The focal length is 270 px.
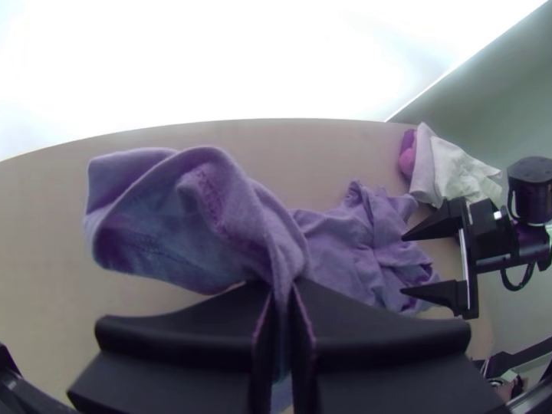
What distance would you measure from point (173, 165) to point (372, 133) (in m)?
0.524

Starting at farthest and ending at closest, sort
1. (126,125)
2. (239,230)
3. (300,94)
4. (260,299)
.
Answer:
1. (300,94)
2. (126,125)
3. (239,230)
4. (260,299)

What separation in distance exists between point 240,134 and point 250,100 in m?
0.372

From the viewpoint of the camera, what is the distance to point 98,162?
0.337 feet

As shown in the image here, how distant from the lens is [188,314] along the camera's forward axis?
55 mm

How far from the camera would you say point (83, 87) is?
15.78 inches

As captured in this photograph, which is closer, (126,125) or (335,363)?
(335,363)

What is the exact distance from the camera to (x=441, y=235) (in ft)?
1.038

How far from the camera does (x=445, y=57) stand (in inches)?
27.13

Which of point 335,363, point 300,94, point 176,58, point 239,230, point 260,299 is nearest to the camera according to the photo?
point 335,363

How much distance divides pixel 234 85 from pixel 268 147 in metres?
0.327

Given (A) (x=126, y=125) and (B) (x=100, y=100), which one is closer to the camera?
(B) (x=100, y=100)

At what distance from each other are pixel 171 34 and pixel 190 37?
41 mm

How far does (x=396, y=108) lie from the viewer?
100.6 centimetres

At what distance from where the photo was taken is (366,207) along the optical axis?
397 millimetres

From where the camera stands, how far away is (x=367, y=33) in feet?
1.789

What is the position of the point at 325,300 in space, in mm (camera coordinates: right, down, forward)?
(13, 26, 69)

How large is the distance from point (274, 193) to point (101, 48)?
1.395 ft

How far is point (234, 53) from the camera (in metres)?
0.507

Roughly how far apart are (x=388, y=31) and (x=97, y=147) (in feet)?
2.322

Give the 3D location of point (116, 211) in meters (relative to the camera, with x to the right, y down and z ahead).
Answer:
(-0.068, 0.002, 0.098)

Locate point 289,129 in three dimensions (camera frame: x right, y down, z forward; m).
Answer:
(0.022, -0.128, 0.421)

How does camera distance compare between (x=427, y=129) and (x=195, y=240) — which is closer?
(x=195, y=240)
